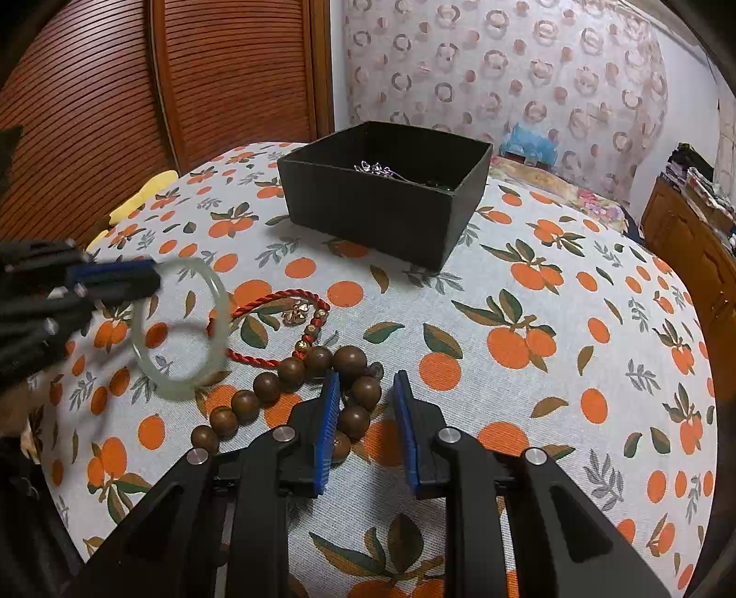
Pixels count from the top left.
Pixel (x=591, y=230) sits 21.8 cm from the camera.
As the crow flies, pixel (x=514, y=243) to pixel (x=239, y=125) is 104.3 cm.
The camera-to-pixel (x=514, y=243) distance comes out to 20.1 cm.
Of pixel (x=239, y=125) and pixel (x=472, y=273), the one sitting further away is pixel (x=239, y=125).
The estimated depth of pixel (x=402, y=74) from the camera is 156.1 cm.
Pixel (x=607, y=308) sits 15.5 cm from the camera.
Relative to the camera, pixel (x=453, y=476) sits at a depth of 6.2 cm.
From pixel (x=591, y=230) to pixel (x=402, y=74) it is 203.7 cm.
